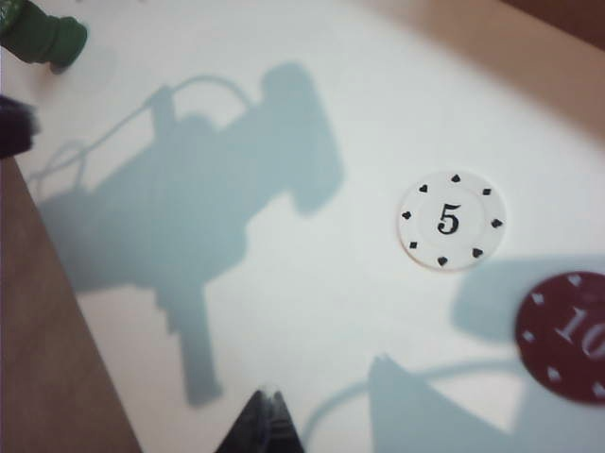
The correct sideways move for the gripper to avoid the white chip near (452, 222) is to the left.
The white chip near (452, 222), compared to the dark red chip near (560, 330), appears on the left side in the image.
In image terms, the vertical direction the white chip near (452, 222) must move to reach the dark red chip near (560, 330) is down.
